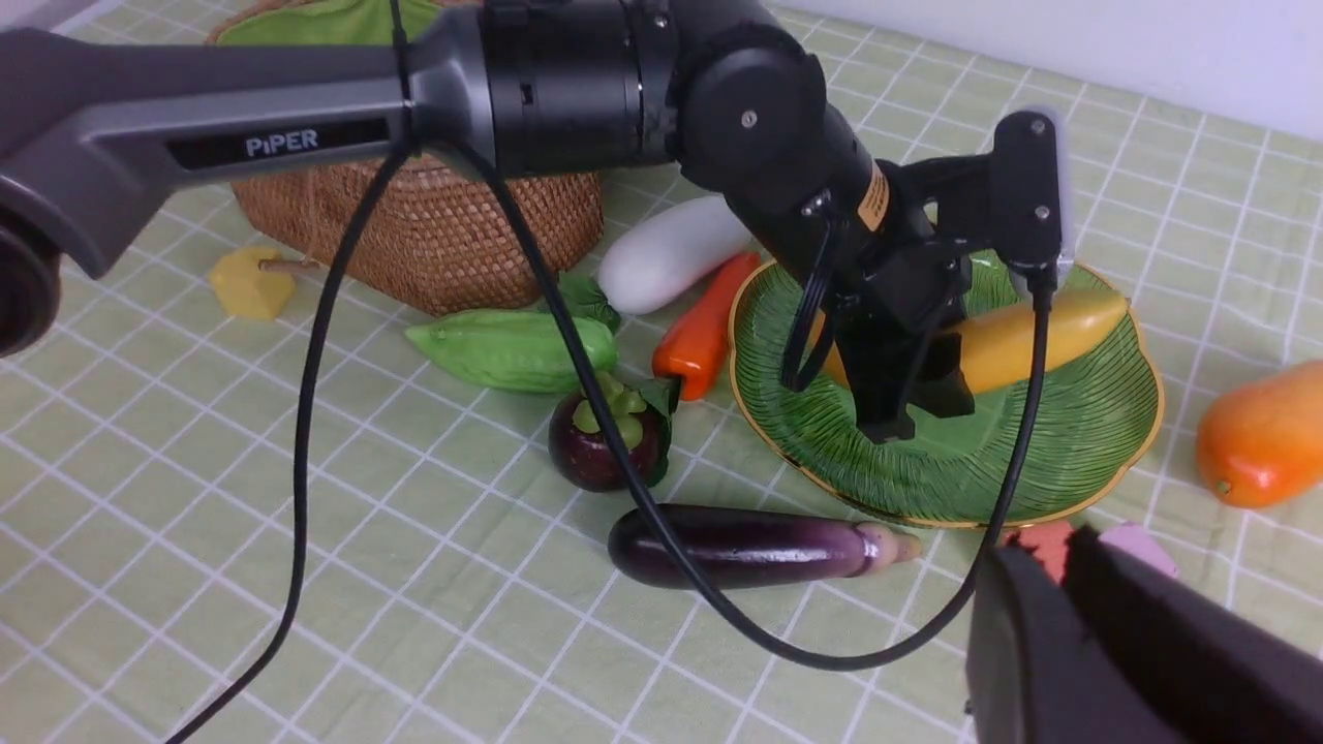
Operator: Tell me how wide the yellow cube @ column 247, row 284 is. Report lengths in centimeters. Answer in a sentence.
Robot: In reality, the yellow cube @ column 247, row 284 is 4.7 cm wide.
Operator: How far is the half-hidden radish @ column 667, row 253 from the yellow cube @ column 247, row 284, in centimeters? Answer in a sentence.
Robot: The distance separating the half-hidden radish @ column 667, row 253 and the yellow cube @ column 247, row 284 is roughly 27.6 cm.
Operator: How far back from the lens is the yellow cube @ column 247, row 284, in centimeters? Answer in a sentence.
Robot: The yellow cube @ column 247, row 284 appears at a camera distance of 61.9 cm.
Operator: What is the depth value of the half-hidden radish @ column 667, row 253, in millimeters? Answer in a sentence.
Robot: From the lens, the half-hidden radish @ column 667, row 253 is about 608 mm away.
